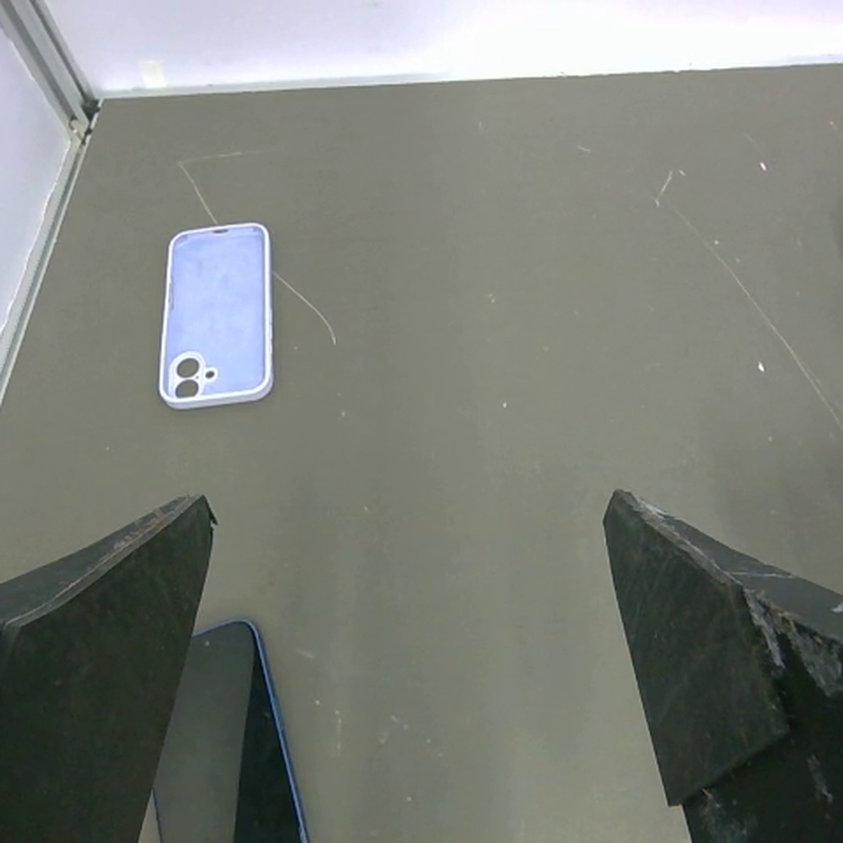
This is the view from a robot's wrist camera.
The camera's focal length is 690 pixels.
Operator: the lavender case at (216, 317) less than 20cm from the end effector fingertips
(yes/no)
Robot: No
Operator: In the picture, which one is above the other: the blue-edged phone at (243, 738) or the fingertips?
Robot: The fingertips
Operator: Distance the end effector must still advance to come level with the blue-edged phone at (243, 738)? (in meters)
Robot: 0.021
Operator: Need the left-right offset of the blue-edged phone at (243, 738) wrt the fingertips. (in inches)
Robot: left by 3.3
